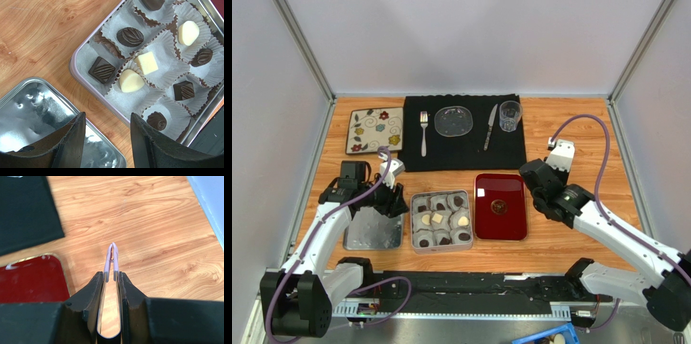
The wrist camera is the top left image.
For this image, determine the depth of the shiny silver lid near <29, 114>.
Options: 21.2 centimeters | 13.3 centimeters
21.2 centimeters
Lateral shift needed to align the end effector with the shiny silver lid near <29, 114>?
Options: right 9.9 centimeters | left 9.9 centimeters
left 9.9 centimeters
